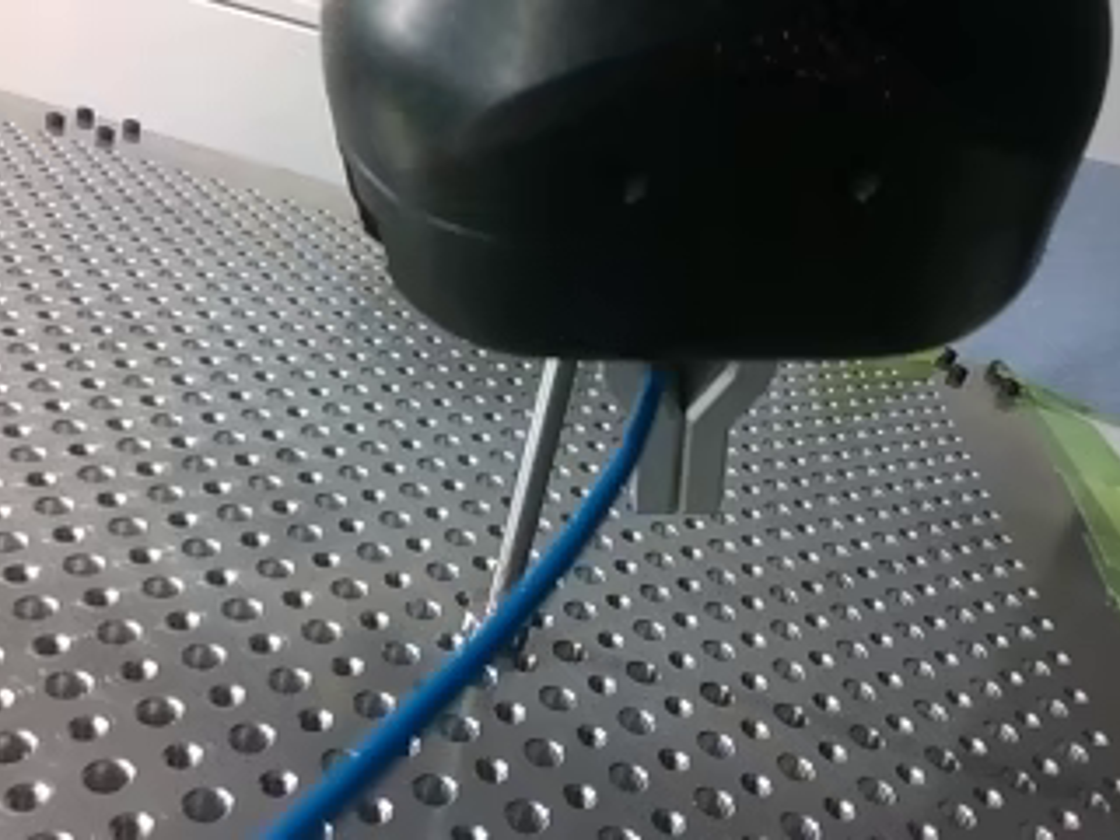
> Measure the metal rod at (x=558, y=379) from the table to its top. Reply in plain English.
It stands 7.7 centimeters high.
